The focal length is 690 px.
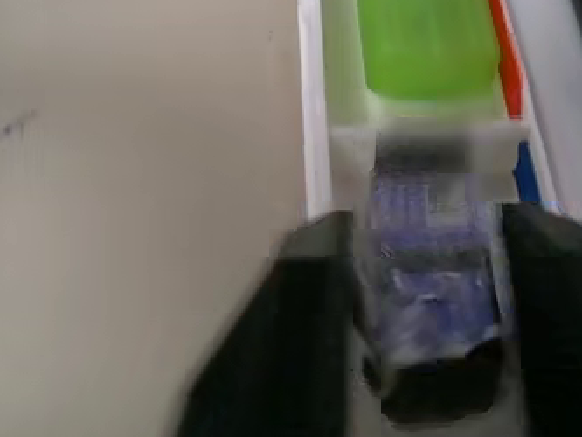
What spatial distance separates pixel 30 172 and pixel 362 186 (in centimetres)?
6.9

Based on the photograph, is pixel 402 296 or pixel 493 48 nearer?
pixel 402 296

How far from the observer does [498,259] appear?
0.09 meters

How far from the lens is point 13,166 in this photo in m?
0.14

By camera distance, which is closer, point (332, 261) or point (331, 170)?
point (332, 261)

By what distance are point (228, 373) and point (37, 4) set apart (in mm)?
124

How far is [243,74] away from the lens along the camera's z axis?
5.79 inches

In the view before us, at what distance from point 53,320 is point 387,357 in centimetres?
6.8

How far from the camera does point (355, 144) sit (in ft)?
0.38

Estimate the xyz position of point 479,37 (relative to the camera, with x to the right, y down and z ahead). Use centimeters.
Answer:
(3.6, -3.4, 12.7)

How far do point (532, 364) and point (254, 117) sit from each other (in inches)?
3.16

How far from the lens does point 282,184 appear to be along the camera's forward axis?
13.3 cm

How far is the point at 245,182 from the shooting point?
13.5 centimetres

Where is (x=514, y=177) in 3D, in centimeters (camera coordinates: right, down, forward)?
(4.1, -0.7, 12.3)

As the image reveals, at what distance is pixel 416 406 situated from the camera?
0.09m

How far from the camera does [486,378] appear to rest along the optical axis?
0.292 feet

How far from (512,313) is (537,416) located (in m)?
0.01

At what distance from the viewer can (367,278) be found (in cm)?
9.1

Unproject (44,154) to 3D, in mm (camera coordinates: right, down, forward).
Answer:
(-49, -13, 144)
